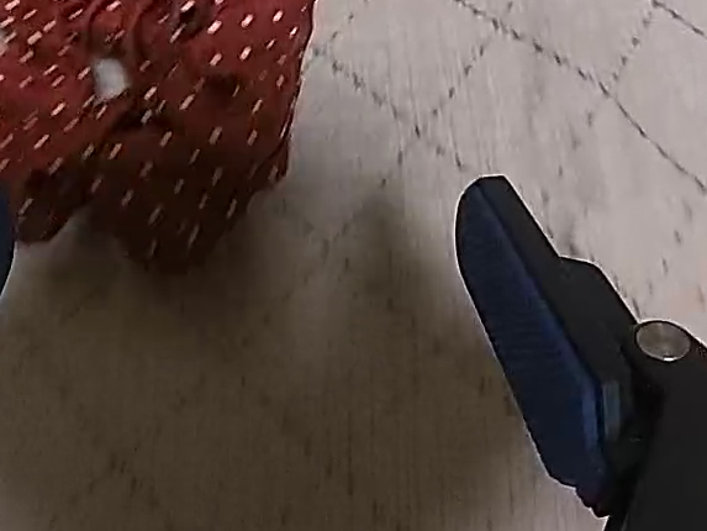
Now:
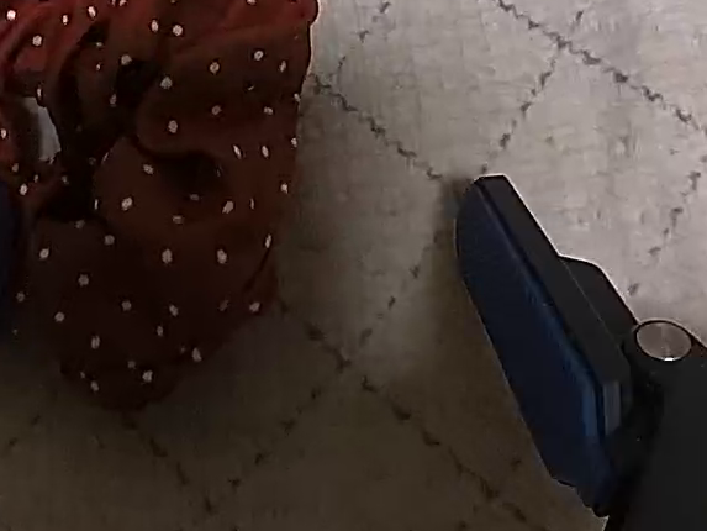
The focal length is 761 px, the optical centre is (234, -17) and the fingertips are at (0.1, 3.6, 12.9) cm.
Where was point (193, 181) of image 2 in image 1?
[231, 94]
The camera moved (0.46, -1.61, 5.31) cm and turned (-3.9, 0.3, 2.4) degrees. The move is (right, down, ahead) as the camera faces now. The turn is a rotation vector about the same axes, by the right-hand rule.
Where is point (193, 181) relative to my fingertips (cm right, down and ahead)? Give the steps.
Match in image 1: (231, 94)
Lens distortion: small
With the camera's turn undone = (231, 94) rotated by (3.9, -0.3, -2.4) degrees = (231, 42)
Parallax in y = 42 − 181 = -139 px
Pixels from centre = 42 − (-17) = 59 px
Depth = (focal length × move down − pixels from centre × move ahead) ÷ parallax = (761 × (-1.61) − 59 × 5.31) ÷ (-139) = (-1225.21 − 313.29) ÷ (-139) = -1538.5 ÷ (-139) = 11.1 cm
Right of the camera = (x − centre x) × depth ÷ focal length = (193 − 234) × 11.1 ÷ 761 = -0.6 cm
Down from the camera = (y − centre y) × depth ÷ focal length = (181 − (-17)) × 11.1 ÷ 761 = 2.9 cm
Offset = (right, down, depth) − fingertips = (-0.6, 2.9, 11.1) − (0.1, 3.6, 12.9) = (-0.7, -0.7, -1.8) cm
Between the fingers? maybe
